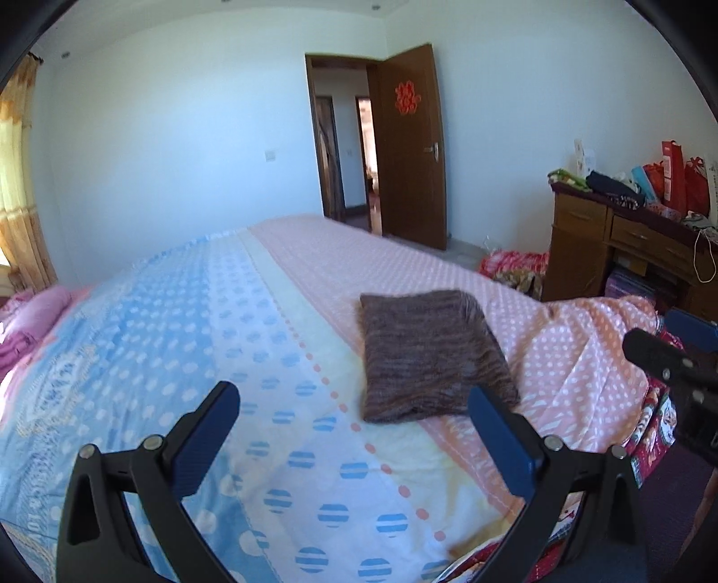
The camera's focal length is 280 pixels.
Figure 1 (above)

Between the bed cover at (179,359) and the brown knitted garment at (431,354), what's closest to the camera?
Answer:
The brown knitted garment
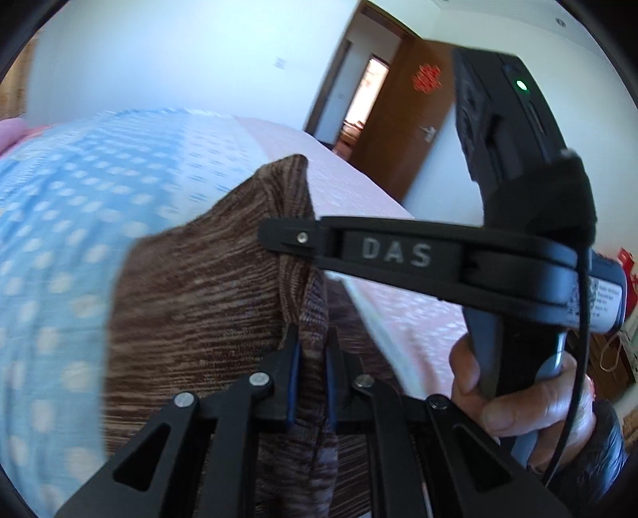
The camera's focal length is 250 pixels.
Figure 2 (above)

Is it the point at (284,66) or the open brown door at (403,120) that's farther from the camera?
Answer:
The open brown door at (403,120)
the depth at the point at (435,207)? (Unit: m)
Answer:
1.936 m
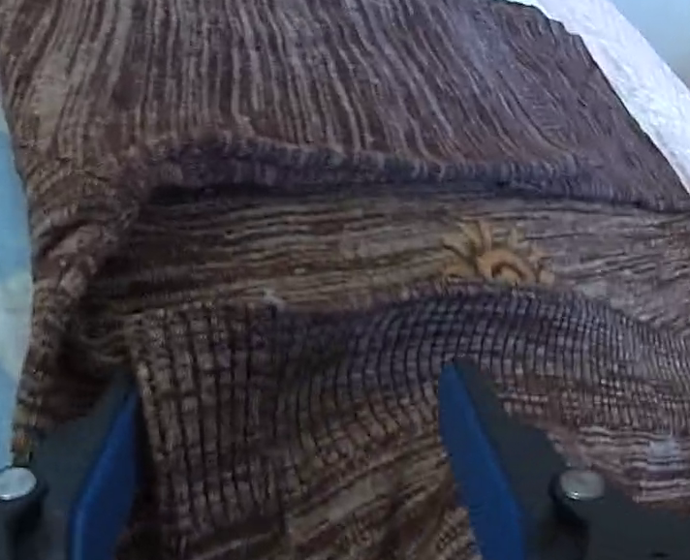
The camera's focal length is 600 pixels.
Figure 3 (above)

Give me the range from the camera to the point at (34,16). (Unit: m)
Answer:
0.142 m
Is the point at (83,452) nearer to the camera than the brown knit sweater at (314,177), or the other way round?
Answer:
The point at (83,452)
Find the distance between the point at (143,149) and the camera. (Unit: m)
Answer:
0.127 m
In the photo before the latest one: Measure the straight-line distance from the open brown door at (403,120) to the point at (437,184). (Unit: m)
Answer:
0.751 m
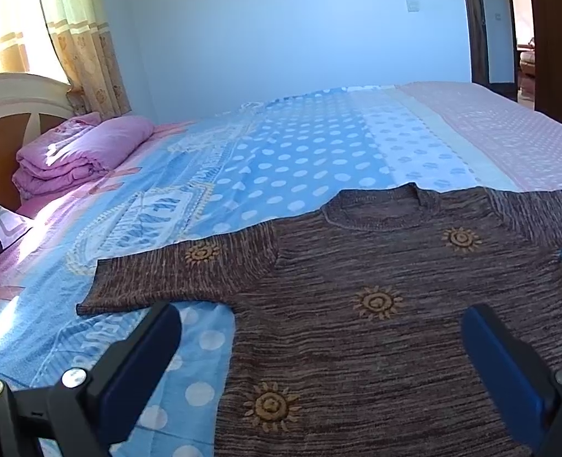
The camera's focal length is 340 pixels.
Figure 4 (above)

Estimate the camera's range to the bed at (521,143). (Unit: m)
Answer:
0.617 m
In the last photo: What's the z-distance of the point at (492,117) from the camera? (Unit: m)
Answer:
0.795 m
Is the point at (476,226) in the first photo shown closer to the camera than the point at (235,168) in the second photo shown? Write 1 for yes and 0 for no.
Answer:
0
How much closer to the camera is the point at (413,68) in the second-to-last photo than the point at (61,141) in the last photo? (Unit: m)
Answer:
0.882 m
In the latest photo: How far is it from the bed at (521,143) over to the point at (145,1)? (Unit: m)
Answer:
2.561 m
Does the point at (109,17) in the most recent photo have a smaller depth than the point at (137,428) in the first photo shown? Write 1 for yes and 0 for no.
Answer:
0
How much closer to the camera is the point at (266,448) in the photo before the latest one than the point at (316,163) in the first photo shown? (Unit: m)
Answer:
2.159 m
